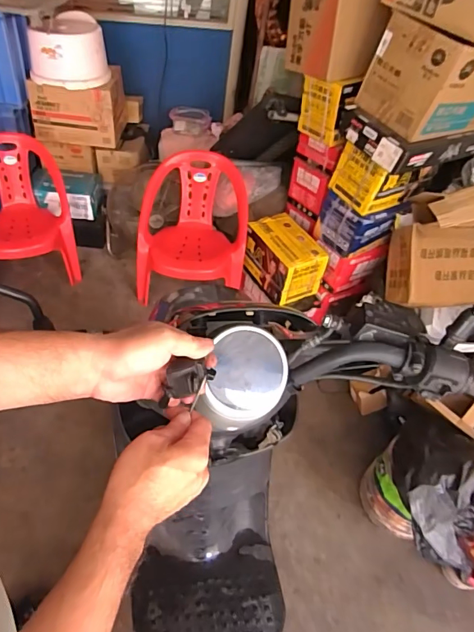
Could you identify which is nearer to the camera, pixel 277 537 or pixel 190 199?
pixel 277 537

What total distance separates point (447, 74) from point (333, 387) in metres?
1.137

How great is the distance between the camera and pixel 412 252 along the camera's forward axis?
1.683 metres

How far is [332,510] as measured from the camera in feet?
5.035

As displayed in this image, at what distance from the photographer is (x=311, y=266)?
184.0cm

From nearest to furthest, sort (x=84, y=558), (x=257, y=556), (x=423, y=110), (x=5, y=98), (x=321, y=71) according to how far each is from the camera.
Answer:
(x=84, y=558) → (x=257, y=556) → (x=423, y=110) → (x=321, y=71) → (x=5, y=98)

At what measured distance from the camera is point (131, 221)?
221.3cm

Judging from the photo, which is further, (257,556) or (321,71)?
(321,71)

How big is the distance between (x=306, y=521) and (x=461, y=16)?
1.604 m

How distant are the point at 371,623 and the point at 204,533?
26.76 inches

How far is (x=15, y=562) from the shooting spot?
1177mm

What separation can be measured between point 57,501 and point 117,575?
118.0 cm

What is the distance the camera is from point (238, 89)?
230.8 cm

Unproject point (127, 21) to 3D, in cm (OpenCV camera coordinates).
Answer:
(-56.5, -146.1, 214.6)

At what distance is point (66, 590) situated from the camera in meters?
0.284

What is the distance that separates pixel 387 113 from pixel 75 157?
4.854 feet

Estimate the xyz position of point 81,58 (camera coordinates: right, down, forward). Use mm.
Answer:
(-653, -1056, 1739)

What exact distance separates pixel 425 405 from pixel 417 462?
0.424 metres

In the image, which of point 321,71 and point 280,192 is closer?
point 321,71

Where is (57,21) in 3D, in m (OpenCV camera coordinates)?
(-0.769, -1.234, 1.768)

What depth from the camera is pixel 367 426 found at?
1789mm

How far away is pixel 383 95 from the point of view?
1503mm

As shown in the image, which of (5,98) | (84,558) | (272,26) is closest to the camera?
(84,558)
